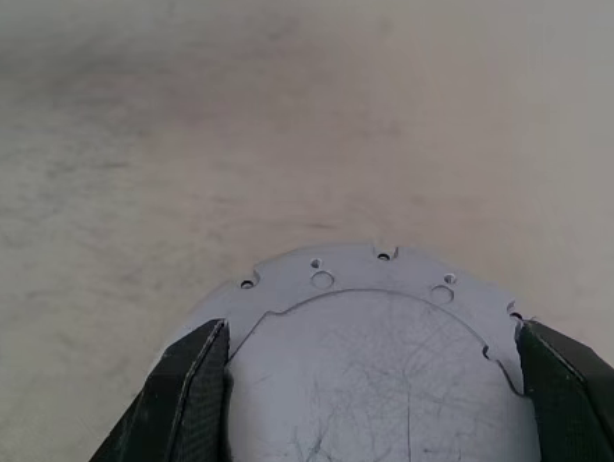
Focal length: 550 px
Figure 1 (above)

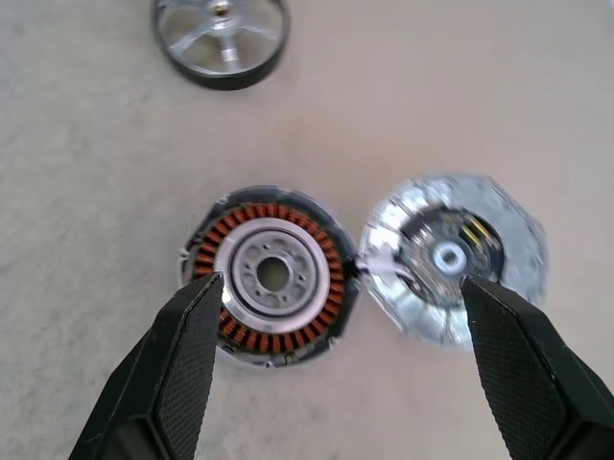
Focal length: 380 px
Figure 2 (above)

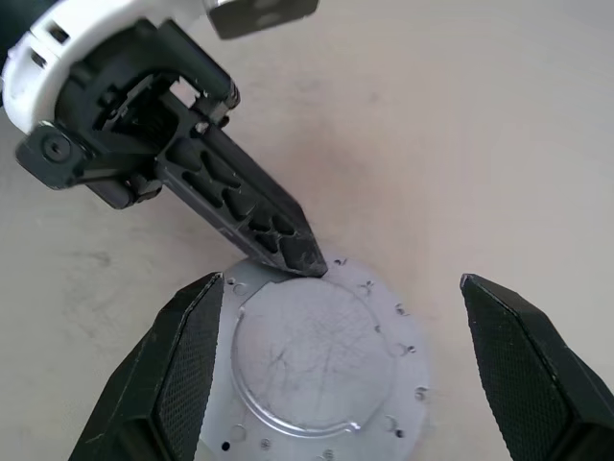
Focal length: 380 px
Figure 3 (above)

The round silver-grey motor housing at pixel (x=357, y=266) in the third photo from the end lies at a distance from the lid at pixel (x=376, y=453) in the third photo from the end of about 4.2 cm.
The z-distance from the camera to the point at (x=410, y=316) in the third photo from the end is 10.6 cm.
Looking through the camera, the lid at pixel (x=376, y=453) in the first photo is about 8.7 cm away.
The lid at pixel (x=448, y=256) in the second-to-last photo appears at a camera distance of 17.7 cm.
